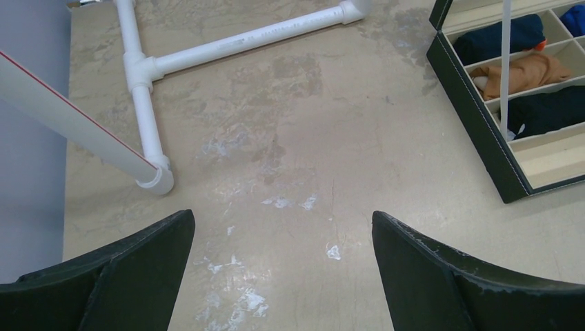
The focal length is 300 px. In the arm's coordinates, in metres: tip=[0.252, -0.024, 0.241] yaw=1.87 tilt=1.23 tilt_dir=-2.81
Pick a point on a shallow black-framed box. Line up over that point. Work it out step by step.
Shallow black-framed box: pixel (534, 165)
Spot straight below the gripper: (301, 258)
Offset right in the image ≈ 0.312 m
Offset up in the image ≈ 0.119 m
Image right, in the arm's axes = (cos(yaw), sin(yaw)) = (cos(1.87), sin(1.87)) = (-0.295, 0.956)
Image up, in the arm's axes = (-sin(yaw), cos(yaw)) = (-0.956, -0.295)
Move = offset right × image right + offset up × image up = 0.312 × (-0.295, 0.956) + 0.119 × (-0.956, -0.295) = (-0.206, 0.263) m
Target = tip + move = (0.252, -0.024) + (-0.206, 0.263) = (0.046, 0.239) m
Length of the move = √((-0.206)² + 0.263²) = 0.334 m
Lined up already (within 0.02 m)? 0.334 ≥ 0.02, so no
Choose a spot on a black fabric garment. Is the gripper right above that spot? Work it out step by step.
Black fabric garment: pixel (547, 112)
Spot straight below the gripper: (301, 258)
Offset right in the image ≈ 0.305 m
Offset up in the image ≈ 0.169 m
Image right, in the arm's axes = (cos(yaw), sin(yaw)) = (cos(1.87), sin(1.87)) = (-0.295, 0.956)
Image up, in the arm's axes = (-sin(yaw), cos(yaw)) = (-0.956, -0.295)
Move = offset right × image right + offset up × image up = 0.305 × (-0.295, 0.956) + 0.169 × (-0.956, -0.295) = (-0.252, 0.242) m
Target = tip + move = (0.252, -0.024) + (-0.252, 0.242) = (0.000, 0.218) m
Length of the move = √((-0.252)² + 0.242²) = 0.349 m
Lined up (within 0.02 m)? 0.349 ≥ 0.02, so no
